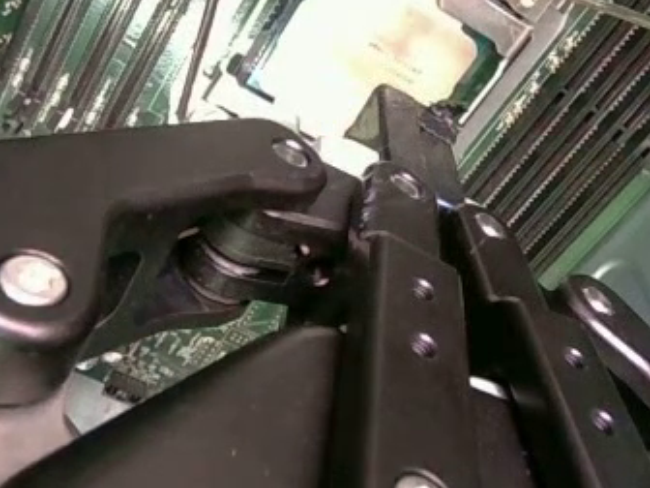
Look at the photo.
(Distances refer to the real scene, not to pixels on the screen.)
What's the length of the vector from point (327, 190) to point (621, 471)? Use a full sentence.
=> The distance separating point (327, 190) and point (621, 471) is roughly 6.0 cm.
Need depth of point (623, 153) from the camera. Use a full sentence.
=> The depth of point (623, 153) is 20.5 cm.
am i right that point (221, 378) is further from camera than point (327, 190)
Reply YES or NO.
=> NO
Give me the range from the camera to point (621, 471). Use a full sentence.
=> From where the picture was taken, point (621, 471) is about 7.9 cm away.
